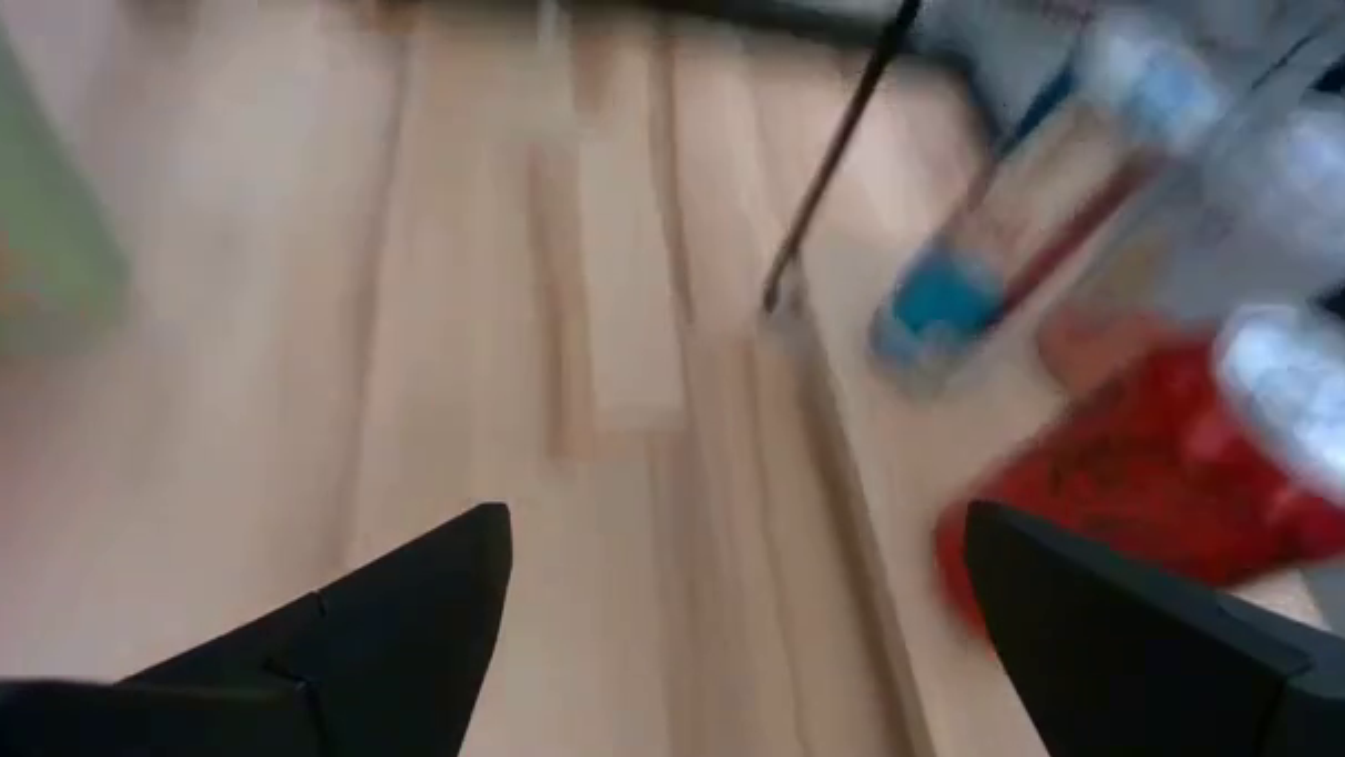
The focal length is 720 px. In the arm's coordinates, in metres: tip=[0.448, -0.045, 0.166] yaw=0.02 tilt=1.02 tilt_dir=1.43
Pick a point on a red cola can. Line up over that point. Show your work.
Red cola can: pixel (1212, 465)
Going straight down, the gripper lands at: (588, 750)
Error right in the image ≈ 0.124 m
Error up in the image ≈ 0.040 m
Image right, in the arm's axes = (cos(yaw), sin(yaw)) = (cos(0.02), sin(0.02)) = (1.000, 0.020)
Image up, in the arm's axes = (-sin(yaw), cos(yaw)) = (-0.020, 1.000)
Move = error right · image right + error up · image up = 0.124 · (1.000, 0.020) + 0.040 · (-0.020, 1.000) = (0.123, 0.042) m
New position = tip + move = (0.448, -0.045) + (0.123, 0.042) = (0.571, -0.003) m
Length of the move = √(0.123² + 0.042²) = 0.130 m
Lined up before the move (within 0.02 m)? 0.130 ≥ 0.02, so no
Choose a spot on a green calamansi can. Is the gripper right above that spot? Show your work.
Green calamansi can: pixel (49, 263)
Going straight down, the gripper lands at: (588, 750)
Error right in the image ≈ -0.190 m
Error up in the image ≈ 0.120 m
Image right, in the arm's axes = (cos(yaw), sin(yaw)) = (cos(0.02), sin(0.02)) = (1.000, 0.020)
Image up, in the arm's axes = (-sin(yaw), cos(yaw)) = (-0.020, 1.000)
Move = error right · image right + error up · image up = -0.190 · (1.000, 0.020) + 0.120 · (-0.020, 1.000) = (-0.192, 0.116) m
New position = tip + move = (0.448, -0.045) + (-0.192, 0.116) = (0.256, 0.071) m
Length of the move = √((-0.192)² + 0.116²) = 0.224 m
Lined up (within 0.02 m)? 0.224 ≥ 0.02, so no
